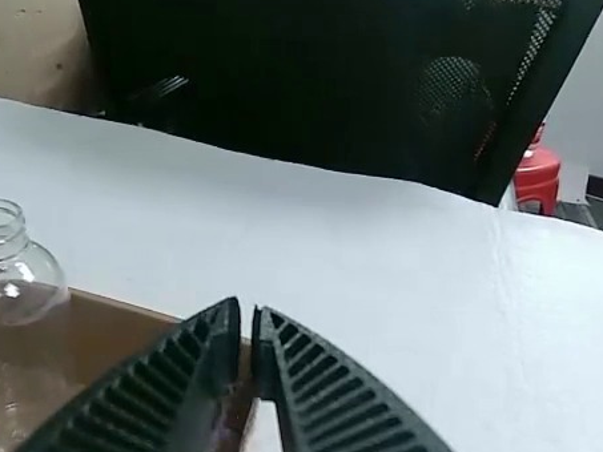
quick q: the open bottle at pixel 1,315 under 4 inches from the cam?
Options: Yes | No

No

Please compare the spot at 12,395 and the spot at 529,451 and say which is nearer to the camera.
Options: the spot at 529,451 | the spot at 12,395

the spot at 12,395

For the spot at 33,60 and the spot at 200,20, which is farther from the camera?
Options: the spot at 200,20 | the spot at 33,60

the spot at 33,60

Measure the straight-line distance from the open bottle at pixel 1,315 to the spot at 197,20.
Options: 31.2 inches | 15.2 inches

15.2 inches

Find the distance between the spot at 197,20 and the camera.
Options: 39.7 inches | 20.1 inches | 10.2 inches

20.1 inches

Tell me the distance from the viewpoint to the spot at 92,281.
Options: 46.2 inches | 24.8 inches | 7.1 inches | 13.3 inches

13.3 inches

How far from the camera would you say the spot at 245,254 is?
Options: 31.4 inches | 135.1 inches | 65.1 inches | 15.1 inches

15.1 inches

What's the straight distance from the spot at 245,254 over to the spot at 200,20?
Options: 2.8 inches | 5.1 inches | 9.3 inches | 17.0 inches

9.3 inches

